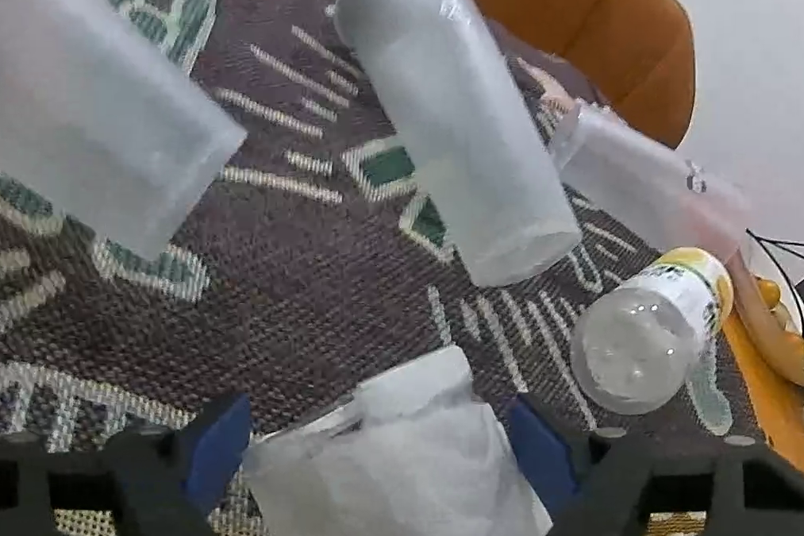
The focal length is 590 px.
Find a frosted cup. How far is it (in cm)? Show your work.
Pixel: (409, 17)
Endpoints: (402, 142), (515, 85)
Span in pixels = √((515 - 402)² + (142 - 85)²) = 127 px
Physical span ≈ 6.3 cm
Distance from the camera = focal length · physical span / span in pixels = 590 · 6.3 / 127 = 29.3 cm
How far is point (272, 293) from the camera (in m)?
0.209
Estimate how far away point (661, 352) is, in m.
0.250
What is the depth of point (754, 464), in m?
0.079
